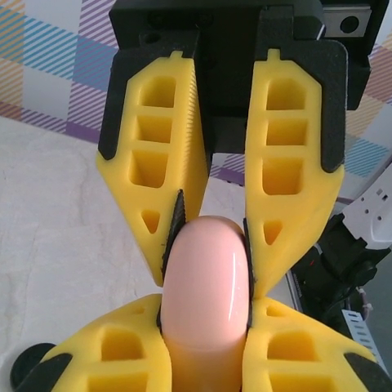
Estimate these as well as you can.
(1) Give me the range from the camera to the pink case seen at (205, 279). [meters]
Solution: 0.069 meters
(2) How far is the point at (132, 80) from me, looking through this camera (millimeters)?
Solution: 95 millimeters
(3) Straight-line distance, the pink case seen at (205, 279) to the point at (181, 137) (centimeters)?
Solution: 4.0 centimeters
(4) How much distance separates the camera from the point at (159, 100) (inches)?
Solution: 4.0 inches
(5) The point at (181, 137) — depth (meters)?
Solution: 0.088 meters
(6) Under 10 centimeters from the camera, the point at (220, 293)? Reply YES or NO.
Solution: YES
